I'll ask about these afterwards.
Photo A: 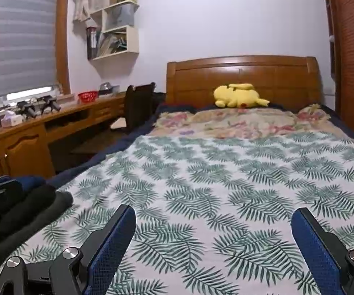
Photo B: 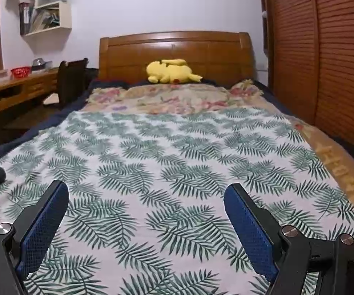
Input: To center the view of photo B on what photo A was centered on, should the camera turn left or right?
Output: left
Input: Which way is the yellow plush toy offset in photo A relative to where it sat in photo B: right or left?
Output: right
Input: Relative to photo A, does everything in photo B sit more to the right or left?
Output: left
